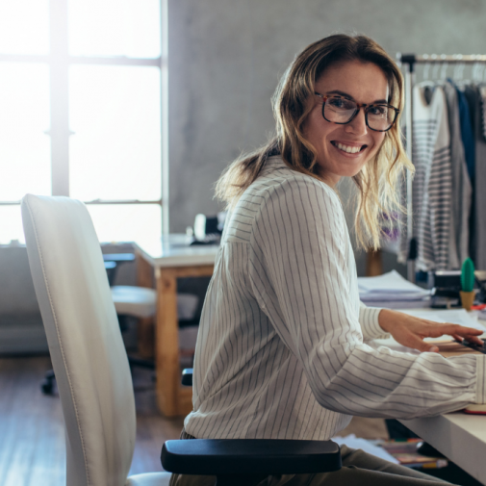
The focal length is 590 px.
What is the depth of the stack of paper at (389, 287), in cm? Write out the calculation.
Opposite edges: (359, 293), (430, 290)
Physical size ≈ 19.3 cm
Size in the image = √((430 - 359)² + (293 - 290)²) = 71 px
Depth = focal length × physical size / size in the image = 590 × 19.3 / 71 = 160.4 cm
